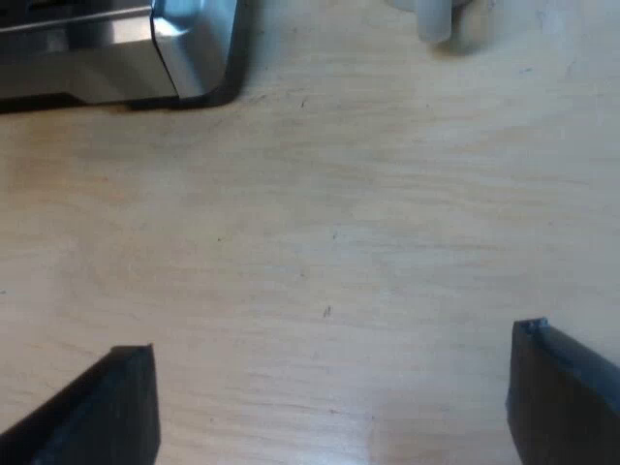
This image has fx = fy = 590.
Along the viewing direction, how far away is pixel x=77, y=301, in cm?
Estimated at 30.8 cm.
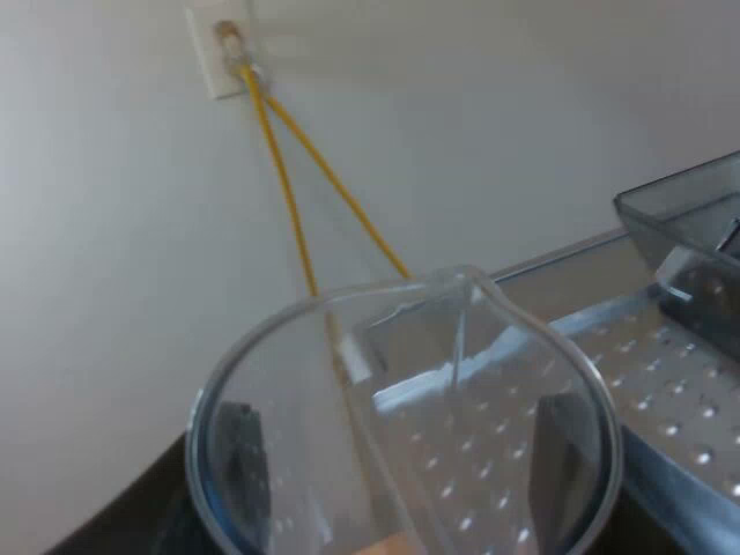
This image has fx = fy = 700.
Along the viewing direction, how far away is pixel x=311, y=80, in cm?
Estimated at 92.0 cm.
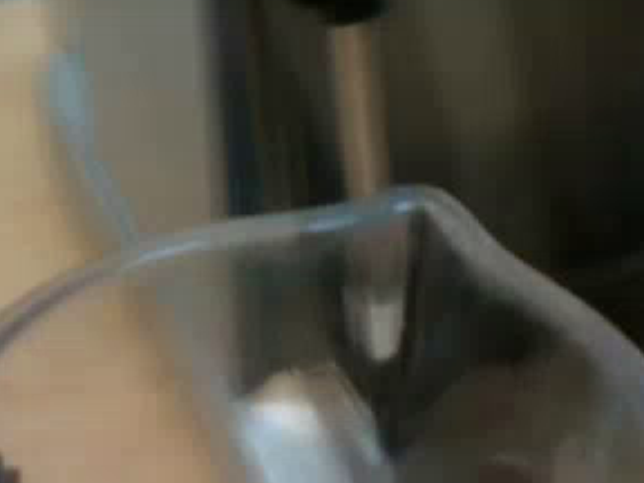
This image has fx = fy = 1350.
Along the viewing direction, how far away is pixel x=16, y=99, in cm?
Estimated at 54.9 cm.
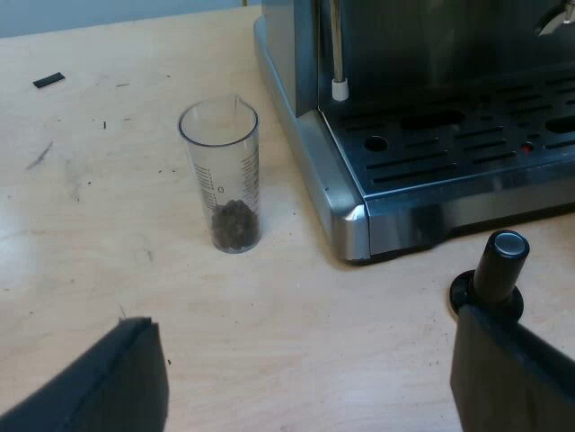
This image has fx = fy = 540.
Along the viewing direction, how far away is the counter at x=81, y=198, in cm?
Estimated at 47.0 cm.
